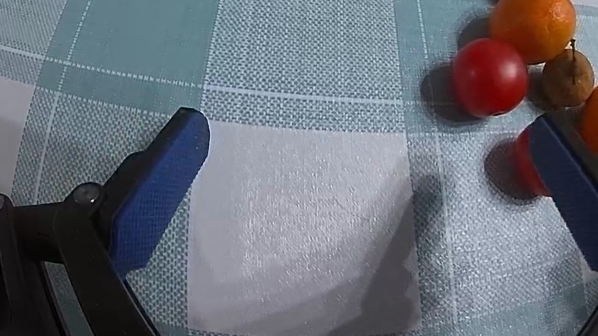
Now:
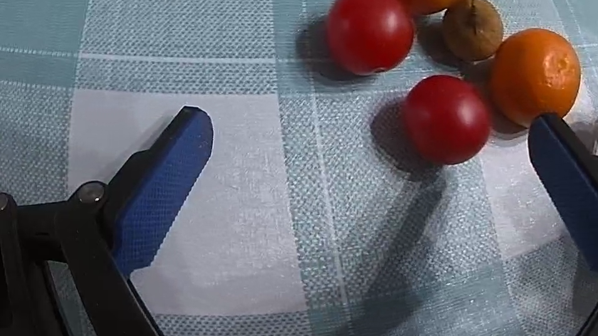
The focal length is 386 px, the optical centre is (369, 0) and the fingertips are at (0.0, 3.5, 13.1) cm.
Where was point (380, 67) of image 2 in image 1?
[499, 111]
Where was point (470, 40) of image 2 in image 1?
[568, 88]
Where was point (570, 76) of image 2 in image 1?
out of view
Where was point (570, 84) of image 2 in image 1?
out of view
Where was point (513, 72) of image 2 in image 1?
out of view
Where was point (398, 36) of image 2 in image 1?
[517, 84]
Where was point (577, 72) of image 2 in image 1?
out of view
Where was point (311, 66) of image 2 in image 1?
[434, 108]
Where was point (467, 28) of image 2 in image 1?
[568, 78]
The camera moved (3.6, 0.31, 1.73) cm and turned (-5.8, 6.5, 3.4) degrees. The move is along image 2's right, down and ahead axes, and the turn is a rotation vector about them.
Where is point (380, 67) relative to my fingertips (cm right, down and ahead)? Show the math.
Match in image 1: (499, 111)
Lens distortion: too large to triangulate
Depth: about 14.5 cm
Right of the camera = (x - centre x) * depth / focal length = (380 - 369) * 14.5 / 386 = 0.4 cm
Down from the camera = (y - centre y) * depth / focal length = (67 - 0) * 14.5 / 386 = 2.5 cm
From the fingertips = (right, down, depth) - fingertips = (0.4, 2.5, 14.5) - (0.0, 3.5, 13.1) = (0.4, -1.0, 1.4) cm
Would closing now pinch that exact spot? no
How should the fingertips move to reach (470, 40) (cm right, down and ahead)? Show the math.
Match in image 1: (568, 88)
Lens distortion: too large to triangulate
Depth: about 16.4 cm
Right of the camera = (x - centre x) * depth / focal length = (470 - 369) * 16.4 / 386 = 4.3 cm
Down from the camera = (y - centre y) * depth / focal length = (40 - 0) * 16.4 / 386 = 1.7 cm
From the fingertips = (right, down, depth) - fingertips = (4.3, 1.7, 16.4) - (0.0, 3.5, 13.1) = (4.3, -1.8, 3.3) cm
Would closing now pinch that exact spot? no
